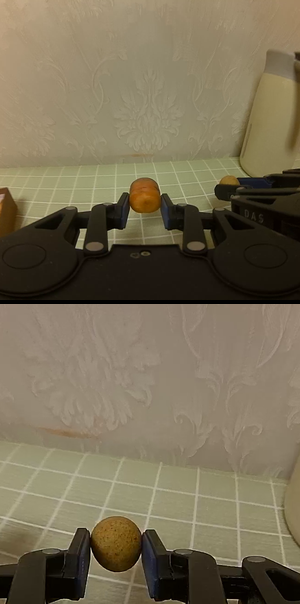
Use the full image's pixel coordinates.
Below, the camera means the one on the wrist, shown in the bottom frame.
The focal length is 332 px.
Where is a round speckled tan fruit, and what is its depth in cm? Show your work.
Position in the image: (116, 543)
Opposite edges: (116, 516), (116, 572)
Apparent span = 572 - 516 = 56 px
True span ≈ 2.4 cm
Depth = focal length · true span / apparent span = 332 · 2.4 / 56 = 14.2 cm
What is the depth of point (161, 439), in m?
0.346
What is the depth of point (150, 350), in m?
0.299
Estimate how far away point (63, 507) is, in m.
0.280
